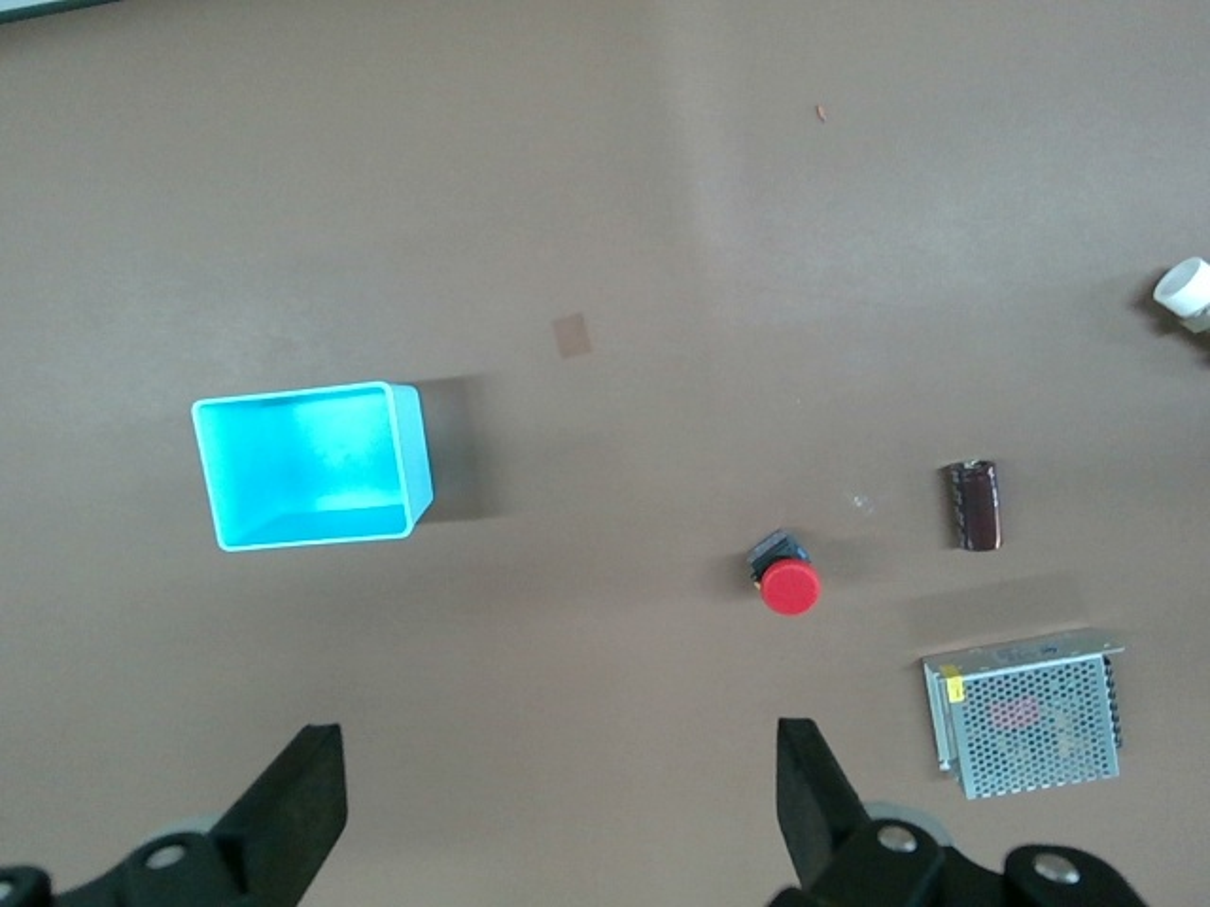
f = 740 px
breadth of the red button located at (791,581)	38 mm
